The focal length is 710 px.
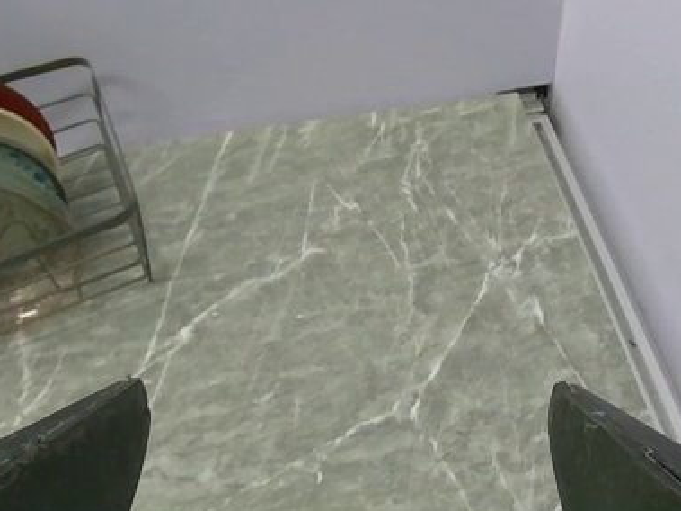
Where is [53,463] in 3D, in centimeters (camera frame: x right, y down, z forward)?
(-4.4, 3.2, 10.6)

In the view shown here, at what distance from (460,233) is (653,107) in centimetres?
19.8

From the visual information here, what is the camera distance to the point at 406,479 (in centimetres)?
51.7

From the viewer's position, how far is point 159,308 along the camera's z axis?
2.133ft

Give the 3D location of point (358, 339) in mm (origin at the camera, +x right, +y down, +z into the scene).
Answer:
(16, 72, 604)

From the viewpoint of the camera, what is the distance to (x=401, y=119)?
0.789 meters

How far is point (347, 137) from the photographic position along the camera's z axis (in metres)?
0.780

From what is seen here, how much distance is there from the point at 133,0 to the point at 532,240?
43.8cm

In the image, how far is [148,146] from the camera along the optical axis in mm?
804

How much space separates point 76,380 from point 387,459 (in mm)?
278

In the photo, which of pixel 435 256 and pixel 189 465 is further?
pixel 435 256

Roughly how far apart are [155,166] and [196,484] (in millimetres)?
377

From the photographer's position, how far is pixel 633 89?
608 millimetres

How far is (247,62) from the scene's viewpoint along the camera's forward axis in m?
0.752

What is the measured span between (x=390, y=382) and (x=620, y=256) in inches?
9.93

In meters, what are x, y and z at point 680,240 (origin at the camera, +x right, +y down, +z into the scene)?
(0.273, -0.012, 0.559)

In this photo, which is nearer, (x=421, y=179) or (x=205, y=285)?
(x=205, y=285)

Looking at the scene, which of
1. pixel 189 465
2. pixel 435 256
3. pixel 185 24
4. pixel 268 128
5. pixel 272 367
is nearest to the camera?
pixel 189 465

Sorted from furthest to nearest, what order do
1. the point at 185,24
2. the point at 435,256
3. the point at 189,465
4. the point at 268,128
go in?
the point at 268,128
the point at 185,24
the point at 435,256
the point at 189,465

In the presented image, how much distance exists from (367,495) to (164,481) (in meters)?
0.158

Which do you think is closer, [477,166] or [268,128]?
[477,166]

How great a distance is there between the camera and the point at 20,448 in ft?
0.340

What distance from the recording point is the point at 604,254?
642mm
